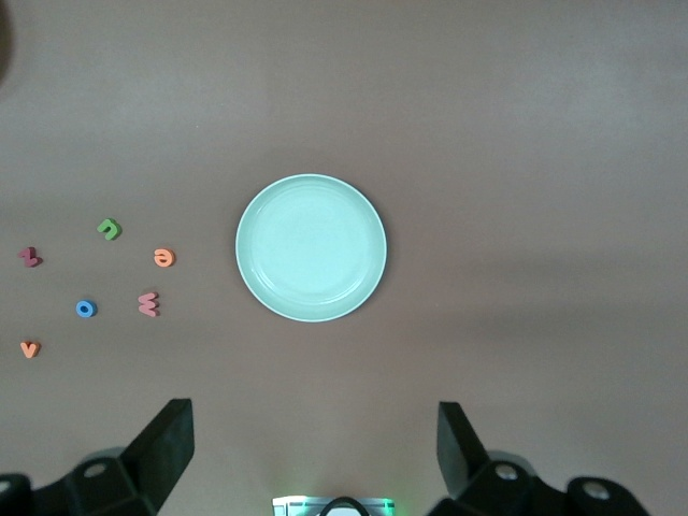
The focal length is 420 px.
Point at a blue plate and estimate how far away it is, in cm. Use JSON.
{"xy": [312, 244], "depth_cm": 56.3}
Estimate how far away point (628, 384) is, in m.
0.598
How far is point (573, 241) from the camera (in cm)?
55.4
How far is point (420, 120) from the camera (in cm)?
52.6
